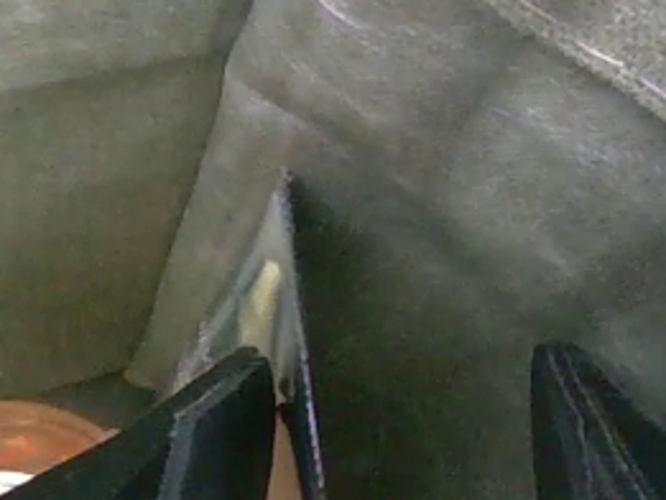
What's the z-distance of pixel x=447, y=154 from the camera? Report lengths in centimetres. 10.6 cm
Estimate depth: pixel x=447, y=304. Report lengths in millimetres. 137 mm
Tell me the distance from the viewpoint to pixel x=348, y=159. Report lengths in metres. 0.120 m
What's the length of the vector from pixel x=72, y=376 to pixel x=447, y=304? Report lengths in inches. 6.9 in
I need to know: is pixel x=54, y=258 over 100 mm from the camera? Yes
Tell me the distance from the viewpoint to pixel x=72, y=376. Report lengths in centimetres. 28.7 cm
